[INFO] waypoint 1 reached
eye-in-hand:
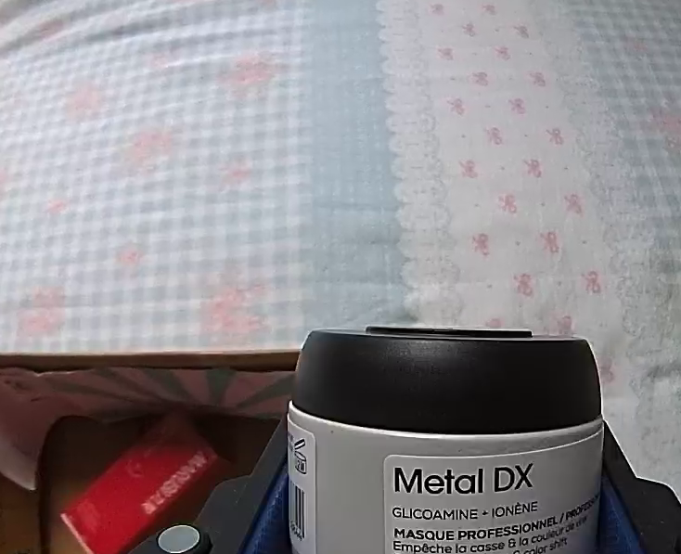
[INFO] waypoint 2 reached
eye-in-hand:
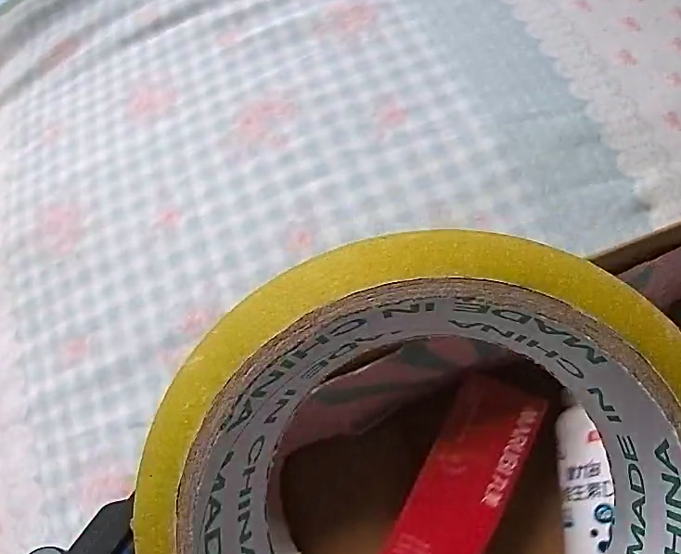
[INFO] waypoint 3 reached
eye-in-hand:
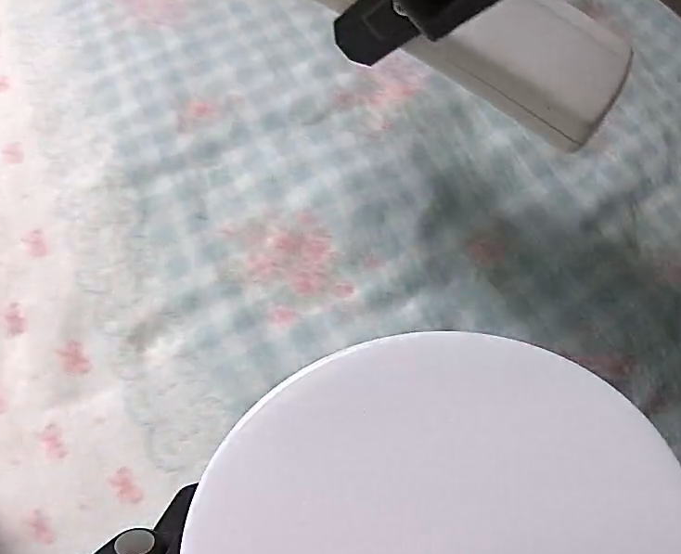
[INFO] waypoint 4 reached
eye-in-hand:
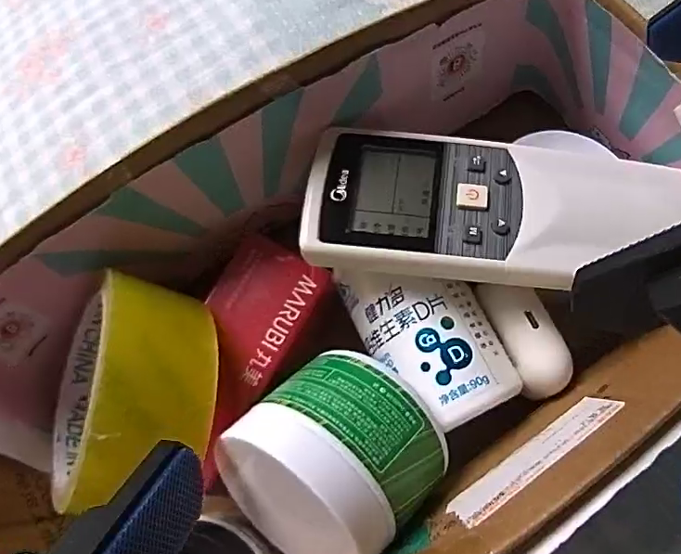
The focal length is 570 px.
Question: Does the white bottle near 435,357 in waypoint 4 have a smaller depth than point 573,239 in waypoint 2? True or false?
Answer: true

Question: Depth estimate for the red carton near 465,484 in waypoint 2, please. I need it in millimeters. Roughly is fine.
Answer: 245

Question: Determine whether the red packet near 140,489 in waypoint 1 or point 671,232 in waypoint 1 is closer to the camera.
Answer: red packet near 140,489 in waypoint 1

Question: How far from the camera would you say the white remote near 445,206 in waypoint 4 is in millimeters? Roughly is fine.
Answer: 217

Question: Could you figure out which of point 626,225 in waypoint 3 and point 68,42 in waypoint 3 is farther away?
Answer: point 68,42 in waypoint 3

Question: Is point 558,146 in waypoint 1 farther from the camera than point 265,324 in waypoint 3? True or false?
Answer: true

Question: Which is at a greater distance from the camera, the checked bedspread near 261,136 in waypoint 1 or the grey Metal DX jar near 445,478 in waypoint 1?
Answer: checked bedspread

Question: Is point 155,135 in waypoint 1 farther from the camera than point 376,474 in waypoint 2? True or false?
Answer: true

